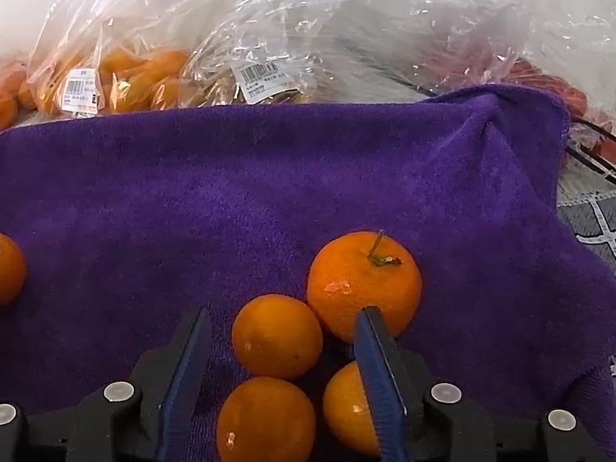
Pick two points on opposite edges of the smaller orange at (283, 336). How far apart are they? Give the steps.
Actual size ≈ 3.1 cm
Endpoints: (232, 330), (322, 342)
Size in pixels = √((322 - 232)² + (342 - 330)²) = 91 px
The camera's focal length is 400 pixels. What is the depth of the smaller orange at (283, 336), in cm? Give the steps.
Distance = focal length · actual size / size in pixels = 400 · 3.1 / 91 = 13.6 cm
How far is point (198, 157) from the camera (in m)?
0.232
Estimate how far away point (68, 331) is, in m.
0.162
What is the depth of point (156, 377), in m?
0.079
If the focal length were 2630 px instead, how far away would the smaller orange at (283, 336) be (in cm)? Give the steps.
Distance = focal length · actual size / size in pixels = 2630 · 3.1 / 91 = 89.6 cm
